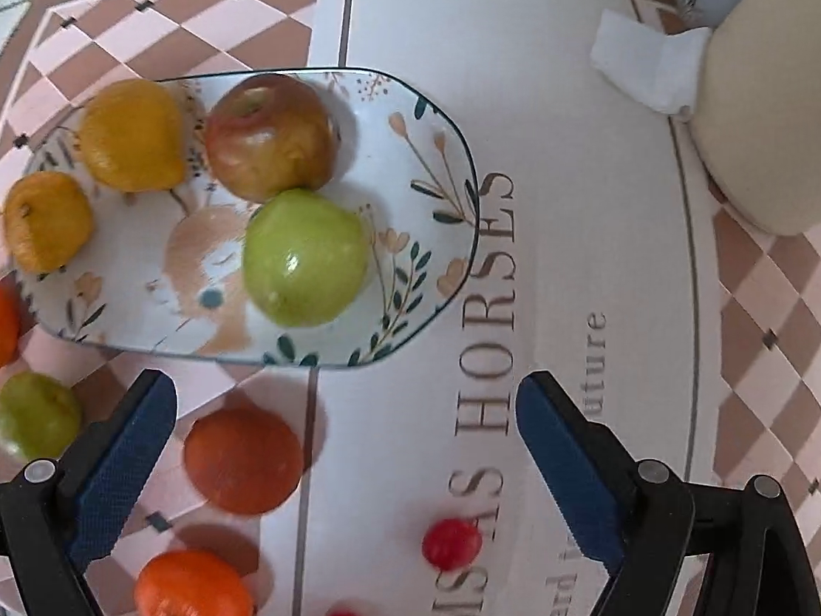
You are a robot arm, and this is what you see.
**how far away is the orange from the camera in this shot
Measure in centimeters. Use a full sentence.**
The estimated depth of the orange from the camera is 17.0 centimeters.

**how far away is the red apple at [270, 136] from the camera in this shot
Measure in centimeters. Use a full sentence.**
The estimated depth of the red apple at [270, 136] from the camera is 18.9 centimeters.

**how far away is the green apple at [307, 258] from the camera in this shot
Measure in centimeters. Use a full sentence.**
The estimated depth of the green apple at [307, 258] from the camera is 18.0 centimeters.

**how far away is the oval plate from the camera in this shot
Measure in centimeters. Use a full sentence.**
The estimated depth of the oval plate from the camera is 21.8 centimeters.

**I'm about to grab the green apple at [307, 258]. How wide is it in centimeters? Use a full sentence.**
Measured across, the green apple at [307, 258] comes to 5.3 centimeters.

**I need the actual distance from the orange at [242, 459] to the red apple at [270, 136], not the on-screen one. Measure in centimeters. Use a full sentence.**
The segment joining the orange and the red apple at [270, 136] has a length of 13.6 centimeters.

